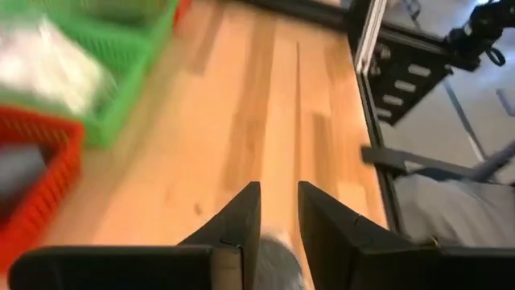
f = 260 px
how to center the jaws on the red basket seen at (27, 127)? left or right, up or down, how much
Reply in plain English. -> Correction is 7.4 inches left and 0.1 inches up.
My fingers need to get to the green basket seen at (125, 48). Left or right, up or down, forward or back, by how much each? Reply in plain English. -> Travel 5.9 inches left, 2.4 inches up and 7.5 inches forward.
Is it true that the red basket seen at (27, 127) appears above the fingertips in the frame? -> Yes.
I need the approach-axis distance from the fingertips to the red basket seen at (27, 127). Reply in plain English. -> Looks like 3.7 inches.
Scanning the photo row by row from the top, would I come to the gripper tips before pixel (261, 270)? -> Yes.
